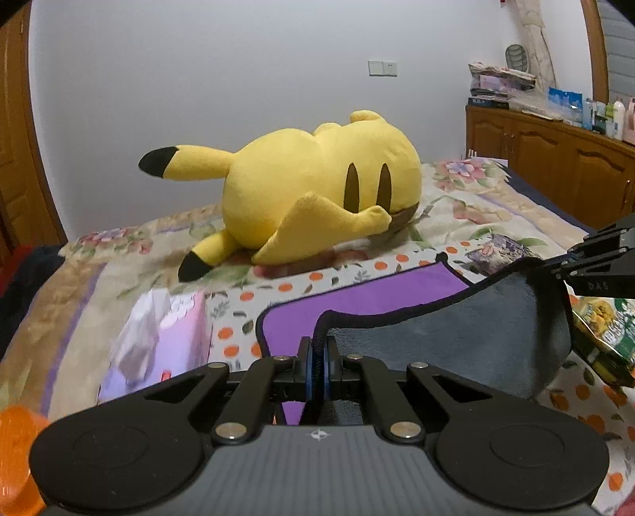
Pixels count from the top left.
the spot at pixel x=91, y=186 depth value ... 1.23m
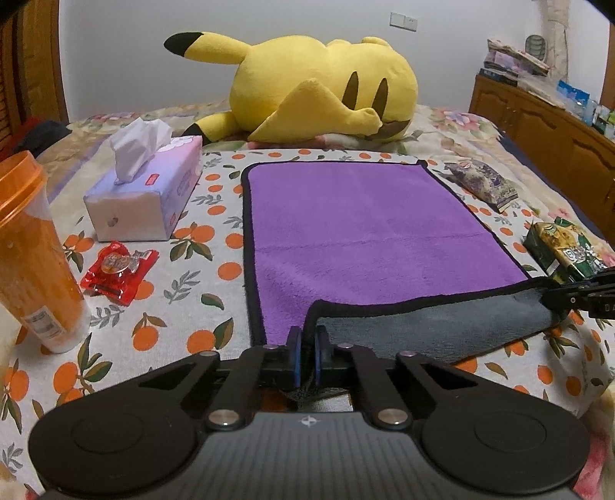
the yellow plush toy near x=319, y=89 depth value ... 0.39m
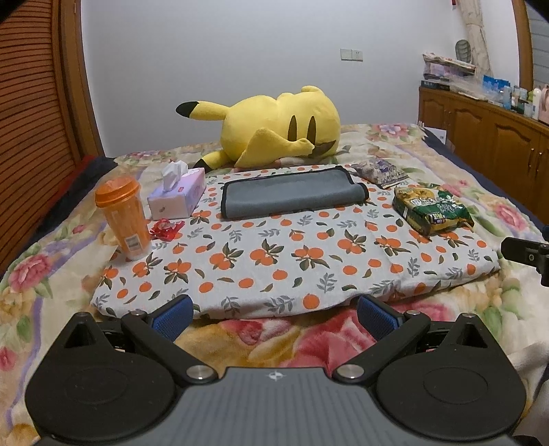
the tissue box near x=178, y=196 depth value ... 0.49m
